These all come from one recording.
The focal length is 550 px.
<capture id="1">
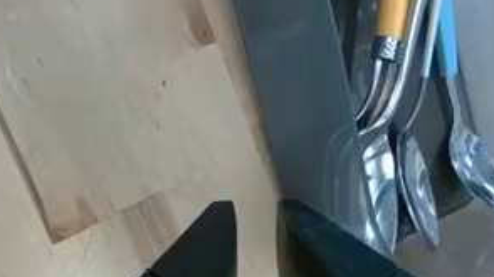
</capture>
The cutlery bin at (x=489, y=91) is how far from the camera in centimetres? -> 29.1 cm.
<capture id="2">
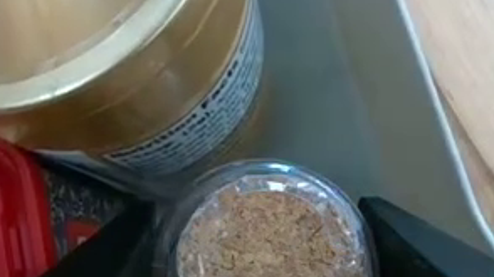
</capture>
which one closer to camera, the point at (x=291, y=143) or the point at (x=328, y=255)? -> The point at (x=328, y=255).
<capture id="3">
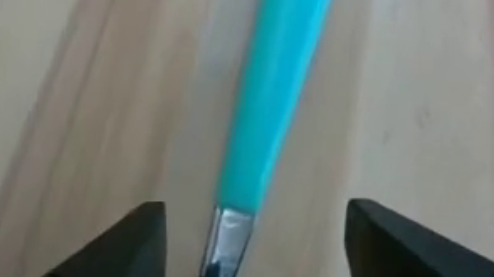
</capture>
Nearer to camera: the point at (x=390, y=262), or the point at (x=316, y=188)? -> The point at (x=390, y=262).
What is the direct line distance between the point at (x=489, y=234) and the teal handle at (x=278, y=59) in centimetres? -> 6.8 cm.
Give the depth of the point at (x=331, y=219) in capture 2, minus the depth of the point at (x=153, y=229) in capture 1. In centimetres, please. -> -11.3 cm.
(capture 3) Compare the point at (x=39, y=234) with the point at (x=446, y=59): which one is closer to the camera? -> The point at (x=39, y=234).
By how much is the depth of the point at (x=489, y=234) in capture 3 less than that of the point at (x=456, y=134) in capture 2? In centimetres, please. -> 3.0 cm.
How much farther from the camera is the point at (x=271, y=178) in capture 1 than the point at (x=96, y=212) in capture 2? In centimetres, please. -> 12.3 cm.
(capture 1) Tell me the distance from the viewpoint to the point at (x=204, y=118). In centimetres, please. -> 21.3 cm.
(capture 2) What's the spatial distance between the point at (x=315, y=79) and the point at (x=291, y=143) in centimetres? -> 2.2 cm.
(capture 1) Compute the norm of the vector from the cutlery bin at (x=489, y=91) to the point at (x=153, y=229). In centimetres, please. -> 19.3 cm.
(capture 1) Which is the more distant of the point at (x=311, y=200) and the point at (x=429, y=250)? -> The point at (x=429, y=250).
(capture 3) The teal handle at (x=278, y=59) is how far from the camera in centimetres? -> 13.1 cm.
